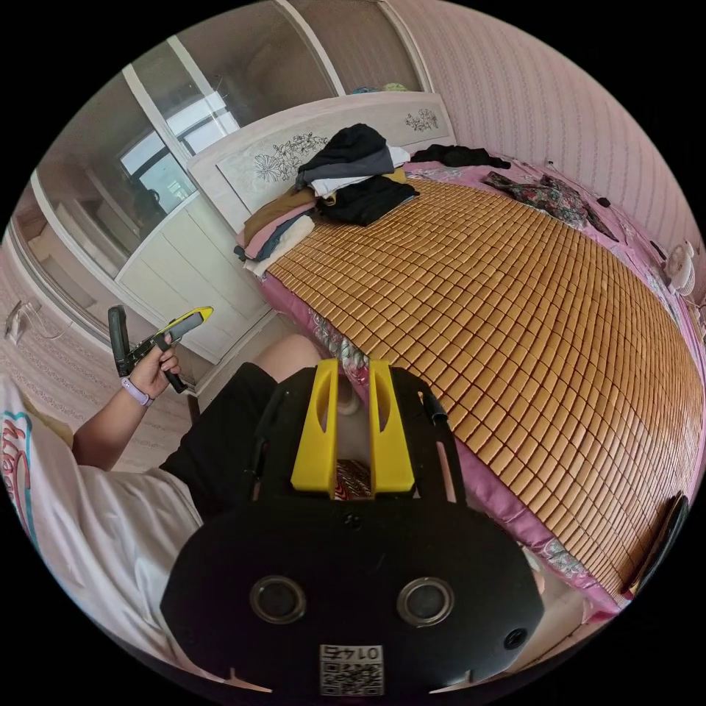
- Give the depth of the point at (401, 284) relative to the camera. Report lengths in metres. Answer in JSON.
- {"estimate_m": 0.467}
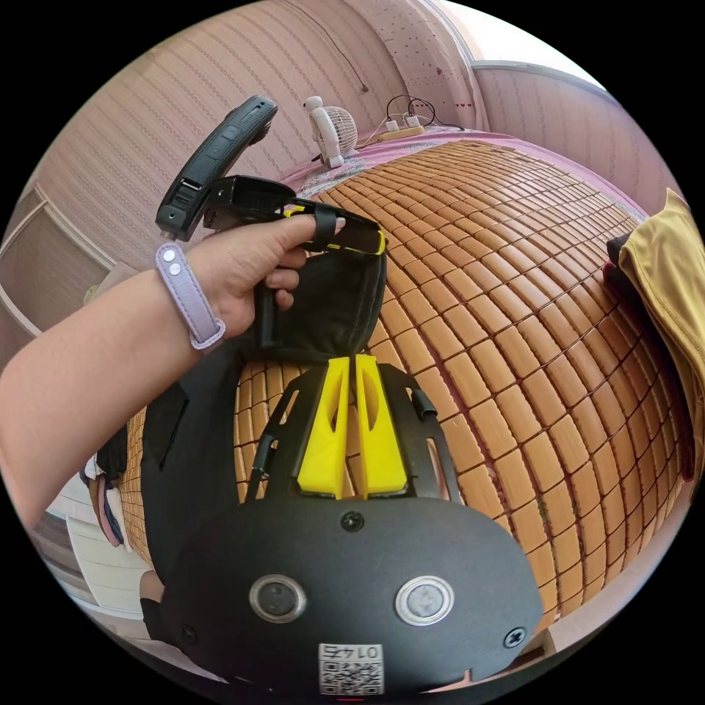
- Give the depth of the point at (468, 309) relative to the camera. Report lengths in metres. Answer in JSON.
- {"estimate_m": 0.178}
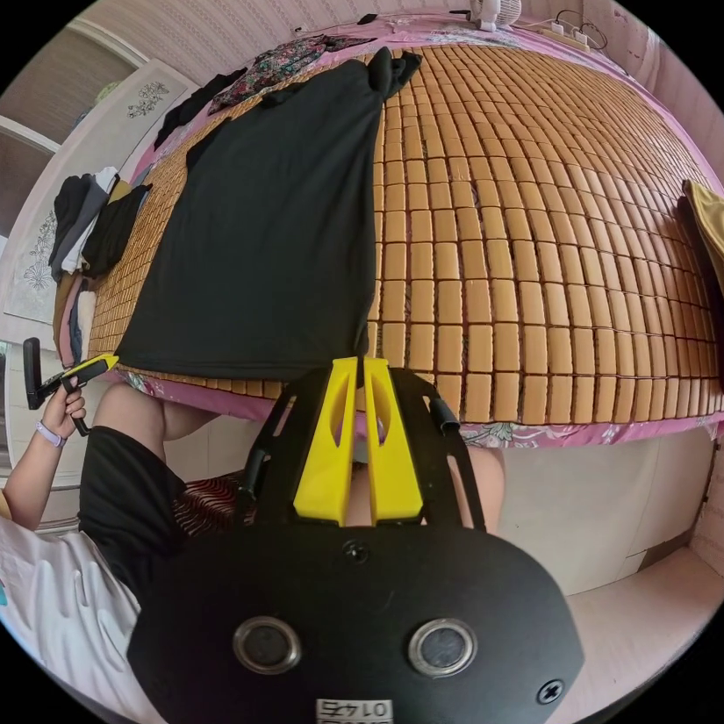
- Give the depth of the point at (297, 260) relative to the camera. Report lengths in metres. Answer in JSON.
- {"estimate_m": 0.286}
